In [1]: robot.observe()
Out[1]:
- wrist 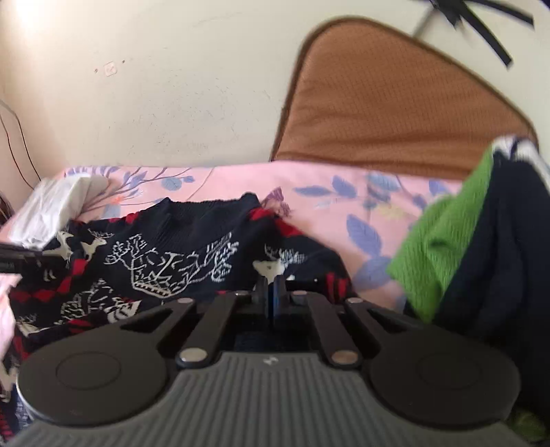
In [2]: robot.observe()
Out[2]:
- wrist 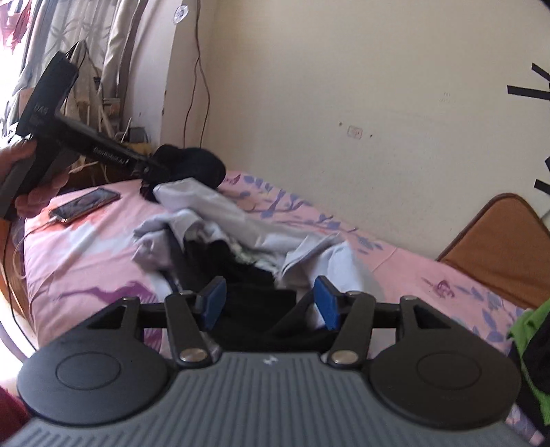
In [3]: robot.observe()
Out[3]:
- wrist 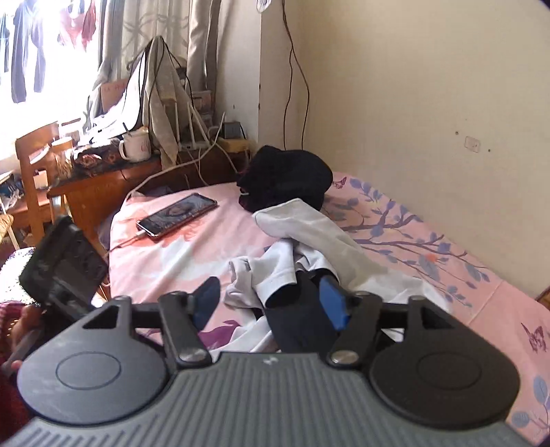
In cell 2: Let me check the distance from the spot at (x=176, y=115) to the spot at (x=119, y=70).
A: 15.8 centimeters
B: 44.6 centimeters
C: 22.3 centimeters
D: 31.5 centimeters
B
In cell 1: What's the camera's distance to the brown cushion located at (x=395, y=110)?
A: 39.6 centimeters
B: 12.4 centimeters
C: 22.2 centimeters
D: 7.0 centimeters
C
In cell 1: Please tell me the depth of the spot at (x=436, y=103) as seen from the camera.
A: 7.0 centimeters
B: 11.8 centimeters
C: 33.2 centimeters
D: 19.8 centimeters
D
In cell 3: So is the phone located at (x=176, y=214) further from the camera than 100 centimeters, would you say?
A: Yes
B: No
B
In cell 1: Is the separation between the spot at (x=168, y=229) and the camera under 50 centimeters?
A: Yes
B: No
A
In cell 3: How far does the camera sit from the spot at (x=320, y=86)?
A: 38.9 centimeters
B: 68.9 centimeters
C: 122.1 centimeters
B
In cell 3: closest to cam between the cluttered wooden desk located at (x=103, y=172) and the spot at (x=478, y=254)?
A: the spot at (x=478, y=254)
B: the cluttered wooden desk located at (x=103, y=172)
A
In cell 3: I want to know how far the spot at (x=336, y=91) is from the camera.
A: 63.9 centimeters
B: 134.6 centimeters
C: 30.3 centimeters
A
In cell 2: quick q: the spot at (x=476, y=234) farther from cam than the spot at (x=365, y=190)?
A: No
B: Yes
A
